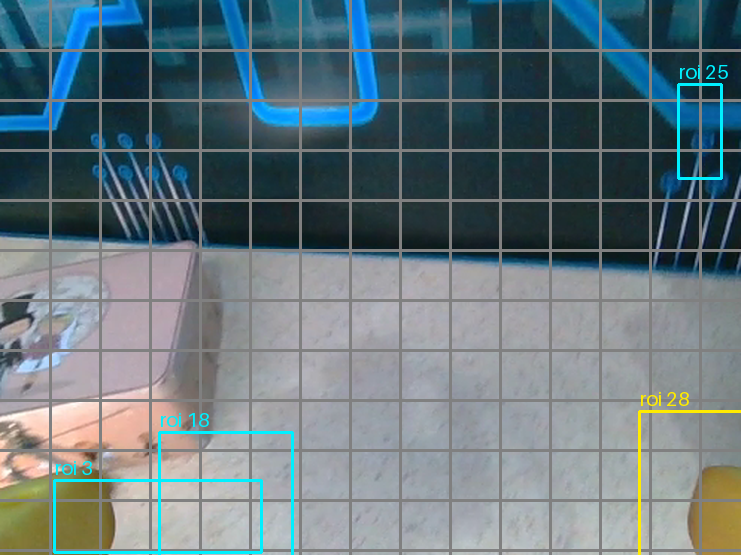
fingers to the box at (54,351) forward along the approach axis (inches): 12.2
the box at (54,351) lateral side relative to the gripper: left
